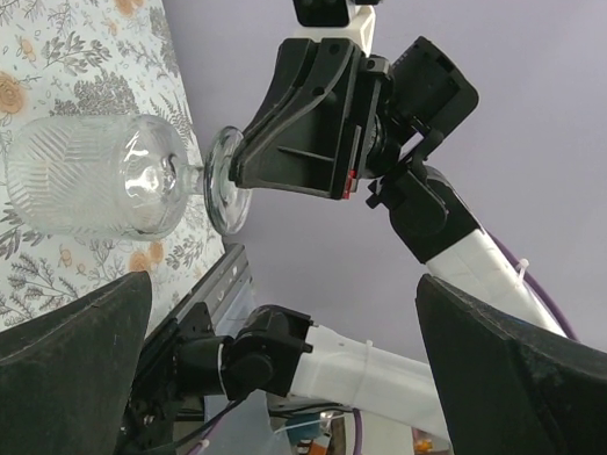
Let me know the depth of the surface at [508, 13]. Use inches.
~22.3 in

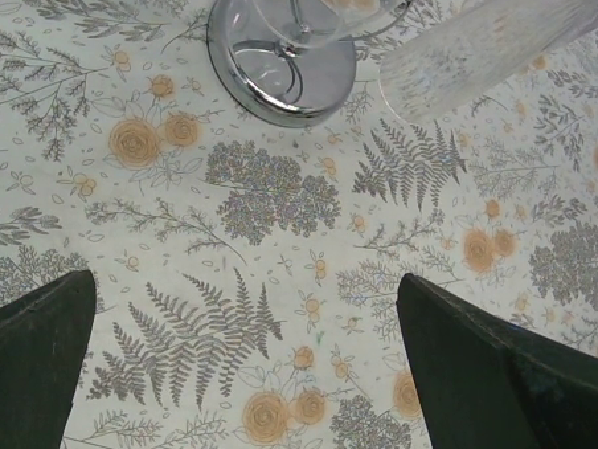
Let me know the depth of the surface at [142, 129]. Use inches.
~15.7 in

